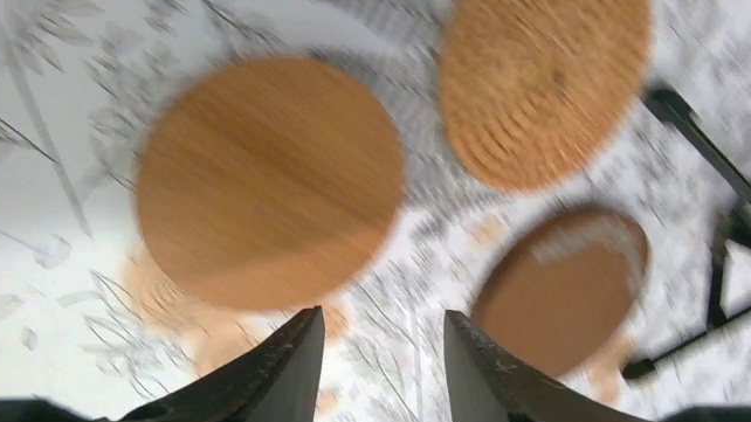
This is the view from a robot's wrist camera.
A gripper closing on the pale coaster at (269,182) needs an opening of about nine centimetres.
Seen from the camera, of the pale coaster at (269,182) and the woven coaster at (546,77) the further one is the woven coaster.
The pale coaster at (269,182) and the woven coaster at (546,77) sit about eleven centimetres from each other.
